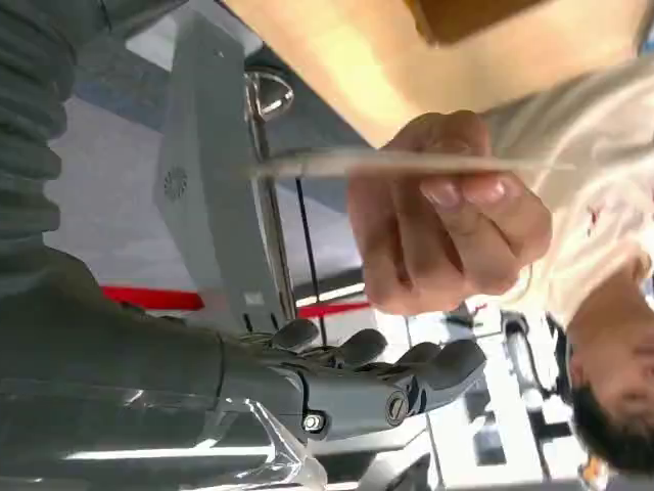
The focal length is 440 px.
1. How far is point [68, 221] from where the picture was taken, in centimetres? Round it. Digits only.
257
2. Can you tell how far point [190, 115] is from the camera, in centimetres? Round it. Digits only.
120
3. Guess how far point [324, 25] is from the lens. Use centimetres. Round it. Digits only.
41
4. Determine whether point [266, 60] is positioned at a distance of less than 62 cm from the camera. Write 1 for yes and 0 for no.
0
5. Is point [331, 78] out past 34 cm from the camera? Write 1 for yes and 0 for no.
1
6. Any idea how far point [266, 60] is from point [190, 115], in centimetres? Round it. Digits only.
48
